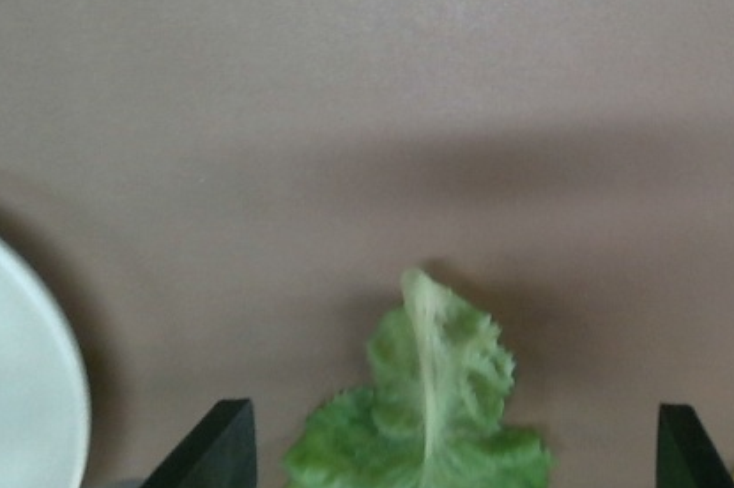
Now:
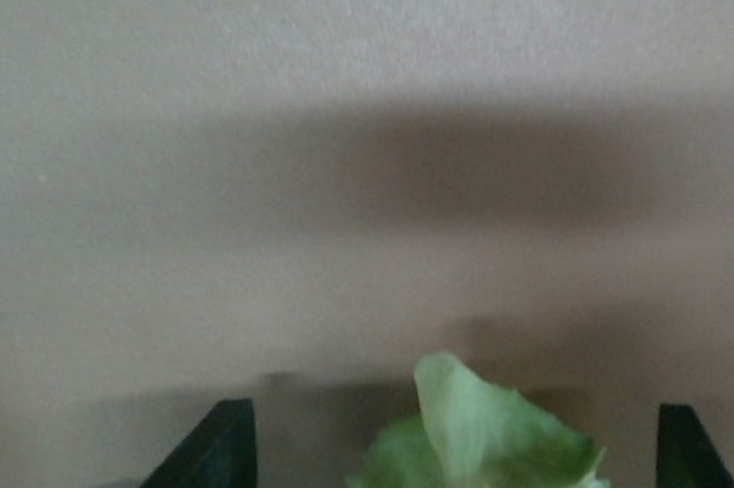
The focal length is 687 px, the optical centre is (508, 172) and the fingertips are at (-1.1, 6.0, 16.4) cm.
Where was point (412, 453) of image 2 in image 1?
[399, 325]
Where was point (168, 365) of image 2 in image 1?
[268, 281]
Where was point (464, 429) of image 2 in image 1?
[424, 310]
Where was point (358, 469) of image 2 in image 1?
[371, 337]
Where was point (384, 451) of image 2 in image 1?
[384, 326]
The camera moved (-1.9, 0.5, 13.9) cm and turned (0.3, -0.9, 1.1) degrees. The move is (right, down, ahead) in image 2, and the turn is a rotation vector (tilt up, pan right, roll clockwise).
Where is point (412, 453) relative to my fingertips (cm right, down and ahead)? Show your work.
In image 1: (399, 325)
Lens distortion: small
Without the rotation = (399, 325) rotated by (-0.3, 0.9, -1.1) degrees = (413, 330)
Disparity in y = 330 - 453 = -123 px
Pixels from centre = 330 - 172 = 158 px
Depth = (focal length * move down - pixels from centre * move ahead) / disparity = (687 * 0.5 - 158 * 13.9) / (-123) = (343.5 - 2196.2) / (-123) = -1852.7 / (-123) = 15.1 cm
Right of the camera = (x - centre x) * depth / focal length = (412 - 508) * 15.1 / 687 = -2.1 cm
Down from the camera = (y - centre y) * depth / focal length = (453 - 172) * 15.1 / 687 = 6.2 cm
From the fingertips = (right, down, depth) - fingertips = (-2.1, 6.2, 15.1) - (-1.1, 6.0, 16.4) = (-1.0, 0.2, -1.3) cm
Between the fingers? yes
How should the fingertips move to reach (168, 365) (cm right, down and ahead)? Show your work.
In image 1: (268, 281)
Lens distortion: small
Without the rotation = (268, 281) rotated by (-0.3, 0.9, -1.1) degrees = (282, 289)
Disparity in x = 282 - 168 = 114 px
Pixels from centre = 282 - 508 = -226 px
Depth = (focal length * move right - pixels from centre * move ahead) / disparity = (687 * (-1.9) - (-226) * 13.9) / 114 = (-1305.3 - (-3141.4)) / 114 = 1836.1 / 114 = 16.1 cm
Right of the camera = (x - centre x) * depth / focal length = (168 - 508) * 16.1 / 687 = -8.0 cm
Down from the camera = (y - centre y) * depth / focal length = (365 - 172) * 16.1 / 687 = 4.5 cm
From the fingertips = (right, down, depth) - fingertips = (-8.0, 4.5, 16.1) - (-1.1, 6.0, 16.4) = (-6.9, -1.5, -0.3) cm
Between the fingers? no
